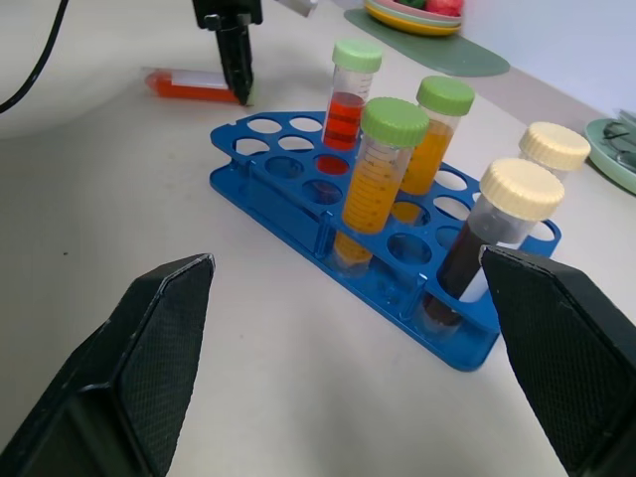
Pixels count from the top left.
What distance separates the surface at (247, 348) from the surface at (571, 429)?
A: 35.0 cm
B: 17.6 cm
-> B: 17.6 cm
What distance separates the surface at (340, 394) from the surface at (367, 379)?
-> 1.9 cm
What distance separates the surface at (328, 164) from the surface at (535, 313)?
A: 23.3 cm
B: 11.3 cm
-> A: 23.3 cm
